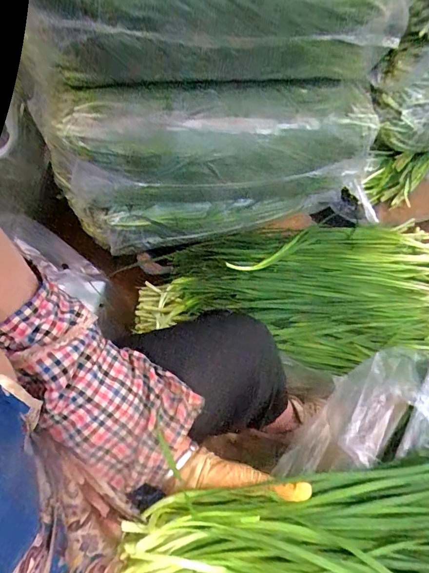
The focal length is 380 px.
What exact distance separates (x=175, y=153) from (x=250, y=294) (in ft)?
0.938

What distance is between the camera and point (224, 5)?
1.759ft

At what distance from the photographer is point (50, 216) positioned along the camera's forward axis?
0.883m

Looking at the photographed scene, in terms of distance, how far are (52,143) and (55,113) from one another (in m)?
0.057

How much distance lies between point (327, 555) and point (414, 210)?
0.823 meters

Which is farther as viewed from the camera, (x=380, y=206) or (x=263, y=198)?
(x=380, y=206)

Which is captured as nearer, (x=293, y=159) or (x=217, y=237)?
(x=293, y=159)

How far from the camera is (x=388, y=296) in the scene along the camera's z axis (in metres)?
0.729

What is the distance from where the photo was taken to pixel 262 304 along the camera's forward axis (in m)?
0.718

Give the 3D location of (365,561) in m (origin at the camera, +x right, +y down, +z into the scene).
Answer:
(0.136, 0.246, 0.344)

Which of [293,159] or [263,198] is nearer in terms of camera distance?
[293,159]

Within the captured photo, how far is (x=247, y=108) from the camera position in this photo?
0.668 m

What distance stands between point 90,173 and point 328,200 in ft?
1.796

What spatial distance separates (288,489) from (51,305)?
10.72 inches

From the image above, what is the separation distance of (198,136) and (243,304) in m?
0.306

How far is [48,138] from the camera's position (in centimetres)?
61.1

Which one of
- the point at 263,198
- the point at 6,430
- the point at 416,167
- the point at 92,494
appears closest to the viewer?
the point at 6,430

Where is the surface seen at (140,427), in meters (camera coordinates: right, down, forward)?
(-0.071, 0.135, 0.365)

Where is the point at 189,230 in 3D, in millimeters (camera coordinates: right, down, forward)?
(-53, -121, 820)

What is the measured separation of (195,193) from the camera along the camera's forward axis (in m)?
0.695

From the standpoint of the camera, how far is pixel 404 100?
0.740 metres

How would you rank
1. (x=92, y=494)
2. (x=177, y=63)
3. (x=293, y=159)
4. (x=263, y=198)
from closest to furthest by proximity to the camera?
(x=92, y=494)
(x=177, y=63)
(x=293, y=159)
(x=263, y=198)

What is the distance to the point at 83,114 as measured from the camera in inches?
21.85
